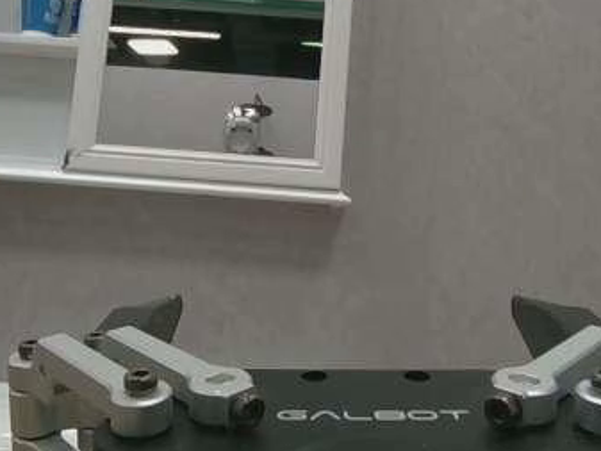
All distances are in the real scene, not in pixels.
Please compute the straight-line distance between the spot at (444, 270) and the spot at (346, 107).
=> 0.36 m
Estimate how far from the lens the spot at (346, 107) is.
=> 1.32 m
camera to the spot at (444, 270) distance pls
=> 1.31 m
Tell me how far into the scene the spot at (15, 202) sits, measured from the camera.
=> 1.32 m
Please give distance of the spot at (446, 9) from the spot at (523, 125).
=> 0.27 m
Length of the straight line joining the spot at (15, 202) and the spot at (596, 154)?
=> 1.11 m
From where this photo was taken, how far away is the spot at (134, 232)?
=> 1.31 m
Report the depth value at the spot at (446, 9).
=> 1.32 m
